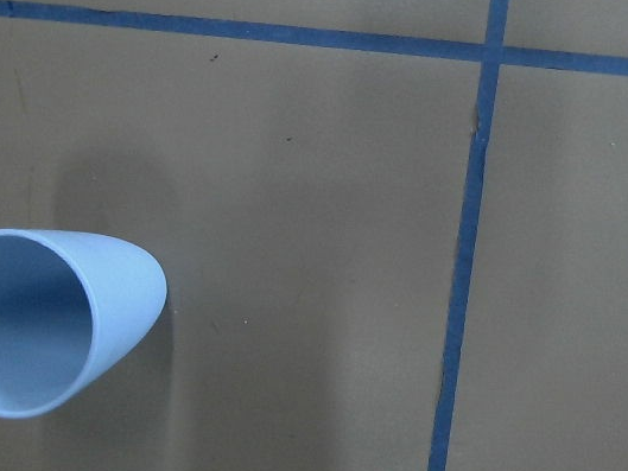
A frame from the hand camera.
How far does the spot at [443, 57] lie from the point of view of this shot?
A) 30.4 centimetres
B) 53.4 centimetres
A)
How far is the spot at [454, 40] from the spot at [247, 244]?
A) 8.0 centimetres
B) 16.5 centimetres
B)
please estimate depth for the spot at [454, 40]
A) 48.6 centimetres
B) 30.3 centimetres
B)
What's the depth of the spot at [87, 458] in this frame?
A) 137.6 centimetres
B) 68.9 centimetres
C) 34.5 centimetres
C)
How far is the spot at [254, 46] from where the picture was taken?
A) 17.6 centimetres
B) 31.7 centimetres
B)
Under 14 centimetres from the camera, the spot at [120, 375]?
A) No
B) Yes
A)
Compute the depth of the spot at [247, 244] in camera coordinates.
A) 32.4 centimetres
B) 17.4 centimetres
A)
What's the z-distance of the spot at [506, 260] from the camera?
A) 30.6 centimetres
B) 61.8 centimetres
A)
